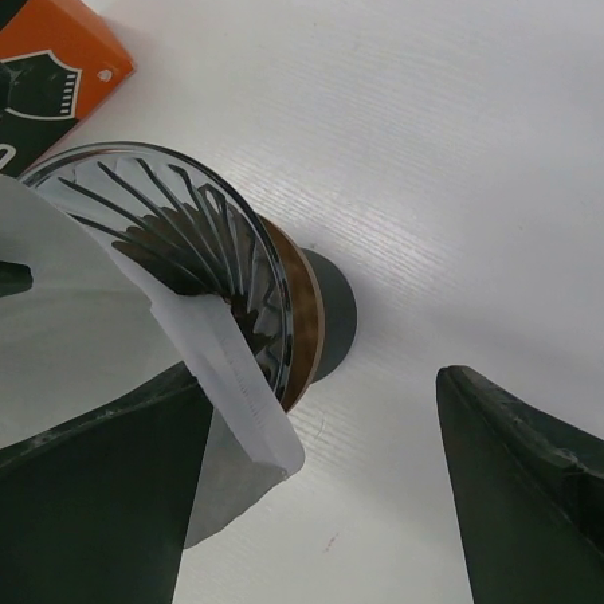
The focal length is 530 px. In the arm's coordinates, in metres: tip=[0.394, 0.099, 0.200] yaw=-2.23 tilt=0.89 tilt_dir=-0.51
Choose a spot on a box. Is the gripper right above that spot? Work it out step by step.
Box: at (65, 58)
Spot straight below the gripper: (380, 334)
Gap right in the image ~ -0.190 m
Gap up in the image ~ 0.170 m
Image right, in the arm's axes = (cos(yaw), sin(yaw)) = (cos(-2.23), sin(-2.23)) = (-0.612, -0.790)
Image up, in the arm's axes = (-sin(yaw), cos(yaw)) = (0.790, -0.612)
Move = gap right * image right + gap up * image up = -0.190 * (-0.612, -0.790) + 0.170 * (0.790, -0.612) = (0.251, 0.046) m
Target = tip + move = (0.394, 0.099) + (0.251, 0.046) = (0.645, 0.145) m
Length of the move = sqrt(0.251**2 + 0.046**2) = 0.255 m
Lined up (within 0.02 m)? 0.255 >= 0.02, so no
